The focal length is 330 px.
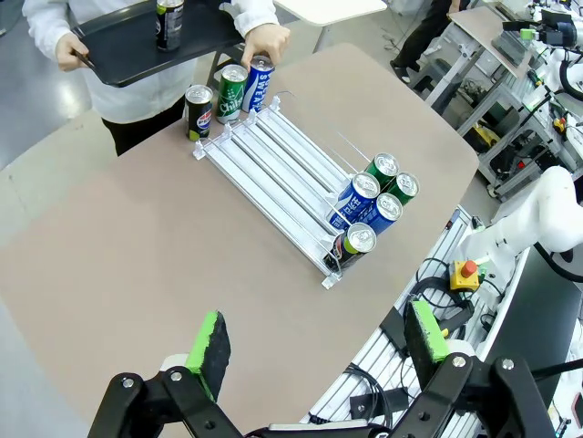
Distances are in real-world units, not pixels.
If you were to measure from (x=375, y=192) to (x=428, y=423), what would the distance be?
19.74 inches

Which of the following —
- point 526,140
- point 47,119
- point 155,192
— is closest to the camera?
point 155,192

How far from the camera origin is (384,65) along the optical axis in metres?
2.505

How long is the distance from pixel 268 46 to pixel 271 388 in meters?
0.627

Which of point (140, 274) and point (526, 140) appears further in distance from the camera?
point (526, 140)

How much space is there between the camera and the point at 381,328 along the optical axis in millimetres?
775

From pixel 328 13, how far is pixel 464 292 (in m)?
0.978

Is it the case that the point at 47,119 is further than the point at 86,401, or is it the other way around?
the point at 47,119

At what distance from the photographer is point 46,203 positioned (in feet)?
4.376

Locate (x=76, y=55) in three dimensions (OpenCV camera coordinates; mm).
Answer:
(-399, -322, 434)

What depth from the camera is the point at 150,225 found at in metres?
0.562

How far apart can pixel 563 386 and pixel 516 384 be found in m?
1.181

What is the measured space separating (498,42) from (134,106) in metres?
1.908

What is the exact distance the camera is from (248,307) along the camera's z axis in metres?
0.558

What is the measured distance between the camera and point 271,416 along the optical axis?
0.495 m

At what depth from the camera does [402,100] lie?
0.916m

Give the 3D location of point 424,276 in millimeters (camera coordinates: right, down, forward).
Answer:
(353, 119, 868)

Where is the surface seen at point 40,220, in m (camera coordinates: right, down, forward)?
(-0.493, -0.027, 0.495)

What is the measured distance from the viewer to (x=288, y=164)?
0.692 metres

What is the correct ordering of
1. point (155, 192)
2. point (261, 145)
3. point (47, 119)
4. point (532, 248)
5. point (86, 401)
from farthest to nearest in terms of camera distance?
point (47, 119) > point (532, 248) > point (261, 145) > point (155, 192) > point (86, 401)

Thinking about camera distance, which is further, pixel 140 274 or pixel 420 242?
pixel 420 242

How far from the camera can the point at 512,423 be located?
0.237 feet

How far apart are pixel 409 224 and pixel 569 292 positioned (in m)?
0.833
